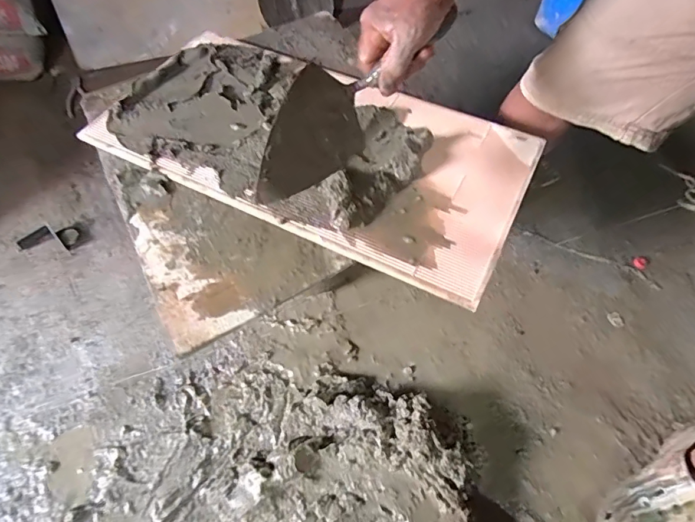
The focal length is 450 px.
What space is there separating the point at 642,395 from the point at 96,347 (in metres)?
1.008

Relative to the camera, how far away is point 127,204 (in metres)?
0.598

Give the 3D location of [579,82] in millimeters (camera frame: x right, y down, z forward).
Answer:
(295, -227, 572)

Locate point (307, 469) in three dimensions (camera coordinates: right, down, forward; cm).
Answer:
(-6.0, 31.3, 67.5)

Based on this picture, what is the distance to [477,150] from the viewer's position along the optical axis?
63.2 cm

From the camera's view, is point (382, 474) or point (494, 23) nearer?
point (382, 474)

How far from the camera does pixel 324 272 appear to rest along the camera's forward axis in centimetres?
52.9

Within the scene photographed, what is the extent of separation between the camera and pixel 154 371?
812 millimetres

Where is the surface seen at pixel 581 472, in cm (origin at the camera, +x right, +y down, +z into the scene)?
(38.0, 34.4, 73.2)

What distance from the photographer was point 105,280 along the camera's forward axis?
0.942 meters

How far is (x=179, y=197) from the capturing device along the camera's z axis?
606mm

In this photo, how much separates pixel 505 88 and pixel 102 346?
4.200ft

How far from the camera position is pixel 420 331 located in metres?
0.862

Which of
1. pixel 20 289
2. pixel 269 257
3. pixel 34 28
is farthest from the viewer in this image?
pixel 34 28

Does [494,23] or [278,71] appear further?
[494,23]

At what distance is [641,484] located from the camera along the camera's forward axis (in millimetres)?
669

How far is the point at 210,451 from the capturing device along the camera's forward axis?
740mm

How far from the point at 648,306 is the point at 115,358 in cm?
103.8

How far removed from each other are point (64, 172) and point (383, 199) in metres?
0.918

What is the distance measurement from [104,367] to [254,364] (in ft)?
0.920

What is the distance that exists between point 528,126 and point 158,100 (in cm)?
58.9

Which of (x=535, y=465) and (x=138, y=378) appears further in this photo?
(x=138, y=378)

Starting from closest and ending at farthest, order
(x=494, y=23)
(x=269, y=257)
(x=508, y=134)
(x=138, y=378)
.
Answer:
(x=269, y=257), (x=508, y=134), (x=138, y=378), (x=494, y=23)
